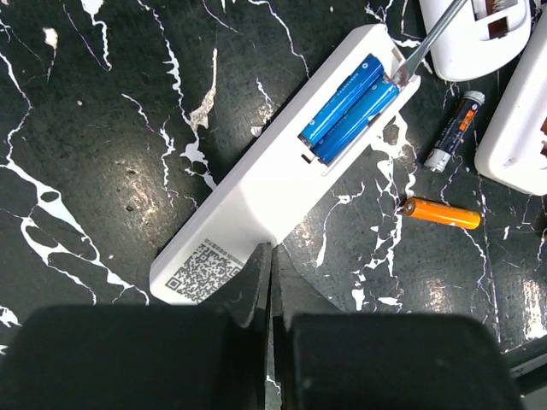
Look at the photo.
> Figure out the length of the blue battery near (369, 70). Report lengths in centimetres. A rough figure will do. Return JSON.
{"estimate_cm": 4}
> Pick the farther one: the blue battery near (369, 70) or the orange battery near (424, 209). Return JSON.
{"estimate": "orange battery"}
